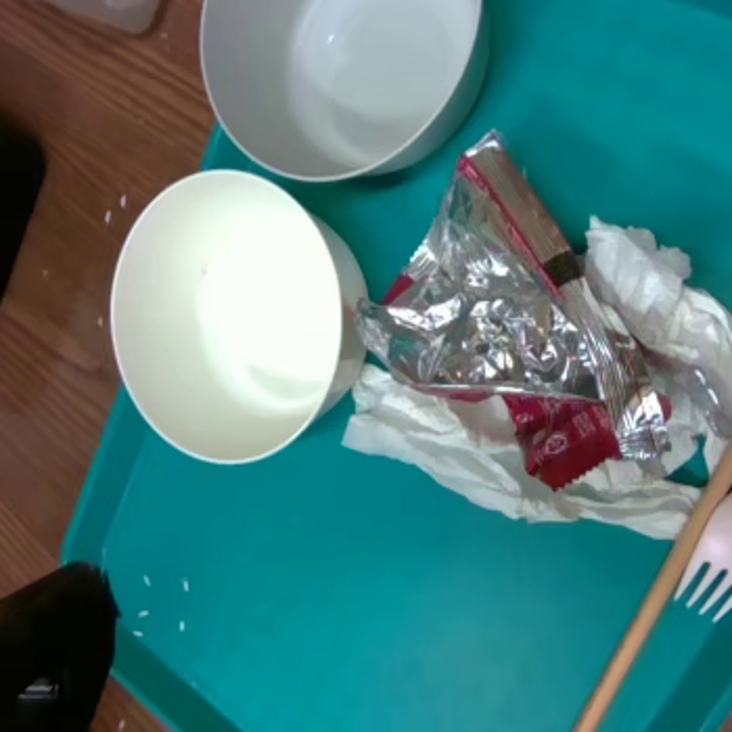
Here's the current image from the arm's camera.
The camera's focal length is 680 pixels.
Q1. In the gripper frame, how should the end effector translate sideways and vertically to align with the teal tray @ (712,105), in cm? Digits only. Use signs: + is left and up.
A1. (-10, 5)

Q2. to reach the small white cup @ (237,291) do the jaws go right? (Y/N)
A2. N

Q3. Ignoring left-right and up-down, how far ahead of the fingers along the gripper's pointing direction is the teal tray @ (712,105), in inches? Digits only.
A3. 7

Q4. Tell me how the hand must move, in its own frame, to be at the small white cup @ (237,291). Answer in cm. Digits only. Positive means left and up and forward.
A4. (9, -3, 23)

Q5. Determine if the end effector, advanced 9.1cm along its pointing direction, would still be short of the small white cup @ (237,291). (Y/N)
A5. Y

